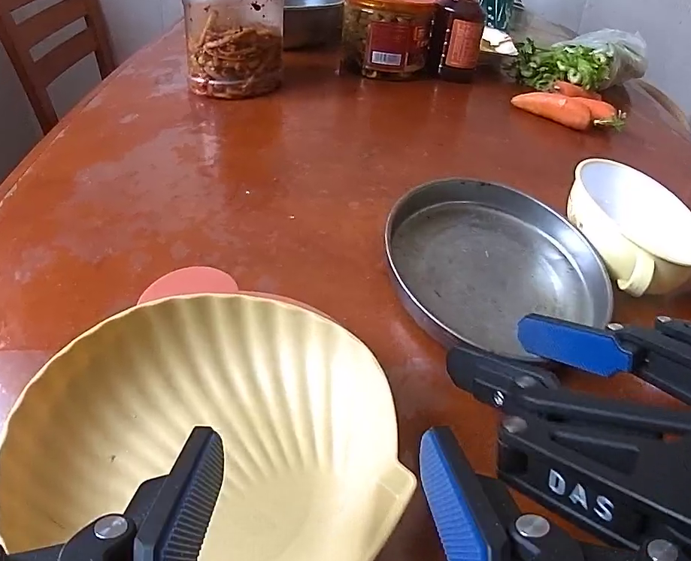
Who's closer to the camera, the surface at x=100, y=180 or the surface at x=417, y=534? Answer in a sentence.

Checking the surface at x=100, y=180 against the surface at x=417, y=534, the one with less depth is the surface at x=417, y=534.

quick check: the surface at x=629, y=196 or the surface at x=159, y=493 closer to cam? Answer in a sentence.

Between the surface at x=629, y=196 and the surface at x=159, y=493, the one that comes first in depth is the surface at x=159, y=493.

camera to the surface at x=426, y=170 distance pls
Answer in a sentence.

Measured from the camera, the surface at x=426, y=170 is 34.4 centimeters away.

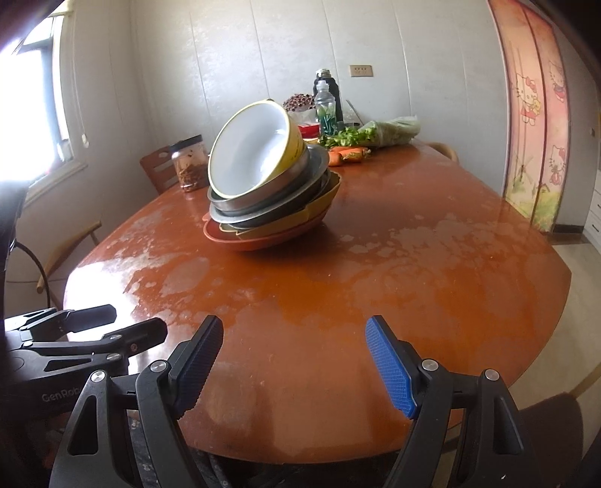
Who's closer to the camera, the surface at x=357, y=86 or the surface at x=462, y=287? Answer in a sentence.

Checking the surface at x=357, y=86 against the surface at x=462, y=287, the one with less depth is the surface at x=462, y=287.

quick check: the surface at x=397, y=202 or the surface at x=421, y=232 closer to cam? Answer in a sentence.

Between the surface at x=397, y=202 and the surface at x=421, y=232, the one that comes first in depth is the surface at x=421, y=232.

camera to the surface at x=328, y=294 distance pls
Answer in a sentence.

Measured from the camera, the surface at x=328, y=294 is 18.3 centimeters away.

